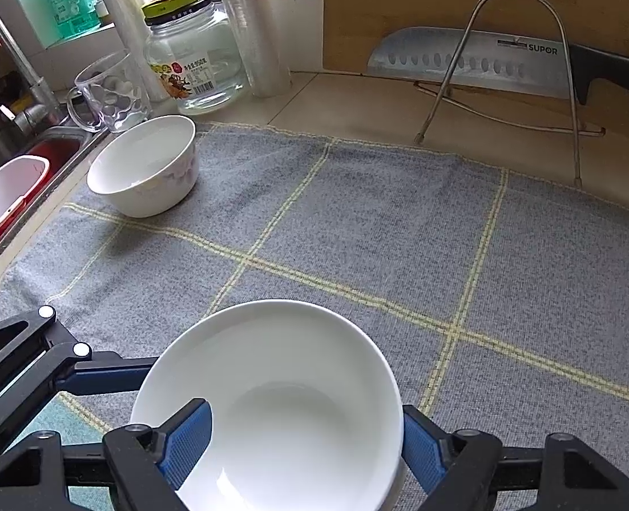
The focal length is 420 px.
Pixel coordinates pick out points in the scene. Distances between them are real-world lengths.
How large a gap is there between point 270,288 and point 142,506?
0.767ft

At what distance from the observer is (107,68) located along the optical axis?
47.9 cm

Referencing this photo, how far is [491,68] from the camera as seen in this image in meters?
0.294

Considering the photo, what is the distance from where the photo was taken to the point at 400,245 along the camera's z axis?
292mm

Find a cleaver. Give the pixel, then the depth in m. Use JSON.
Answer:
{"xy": [517, 63], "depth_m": 0.278}

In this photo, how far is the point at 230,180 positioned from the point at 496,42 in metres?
0.251

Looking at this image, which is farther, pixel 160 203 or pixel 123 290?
pixel 160 203

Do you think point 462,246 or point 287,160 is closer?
point 462,246

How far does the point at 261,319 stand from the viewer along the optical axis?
15.7 cm

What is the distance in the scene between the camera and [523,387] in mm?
211

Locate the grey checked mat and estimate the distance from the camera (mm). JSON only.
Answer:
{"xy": [432, 240], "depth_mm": 291}

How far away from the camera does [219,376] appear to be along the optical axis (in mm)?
155

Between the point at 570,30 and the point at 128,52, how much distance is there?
1.655ft

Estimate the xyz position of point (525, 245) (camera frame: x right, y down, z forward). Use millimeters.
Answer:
(148, -10, 274)

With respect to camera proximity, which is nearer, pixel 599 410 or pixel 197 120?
pixel 599 410

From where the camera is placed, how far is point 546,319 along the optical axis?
0.235m

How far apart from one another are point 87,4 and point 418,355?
0.790m

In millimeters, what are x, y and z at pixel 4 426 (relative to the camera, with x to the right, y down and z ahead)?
(-117, 60, 118)

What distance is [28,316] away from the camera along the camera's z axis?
0.159 m
